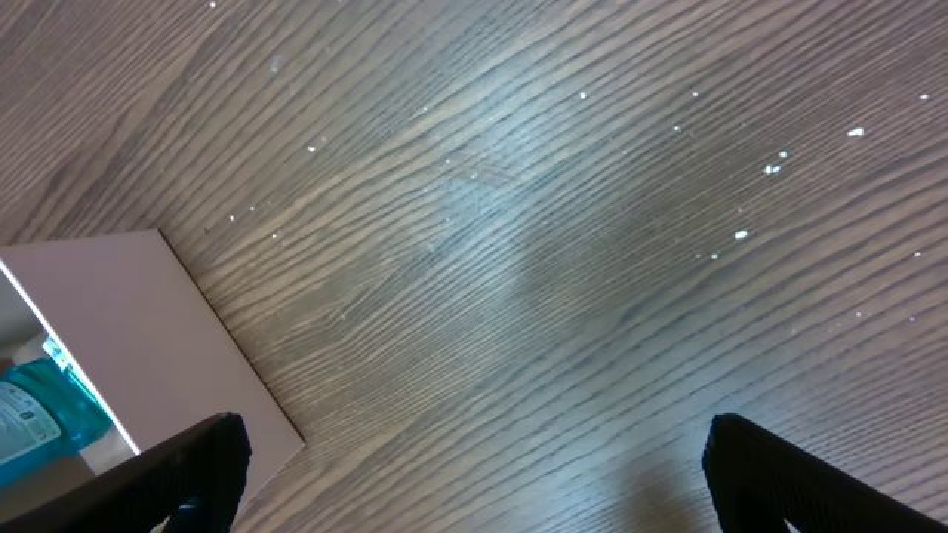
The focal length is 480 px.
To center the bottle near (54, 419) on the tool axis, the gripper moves 290 millimetres to the left and 164 millimetres down.
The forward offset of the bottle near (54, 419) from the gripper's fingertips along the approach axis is 182 millimetres.
